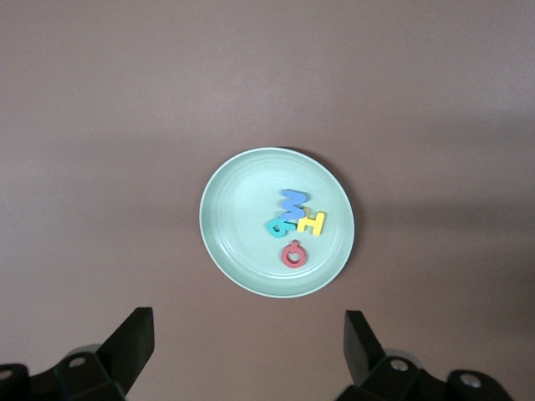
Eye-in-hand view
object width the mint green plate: 19.7 centimeters.
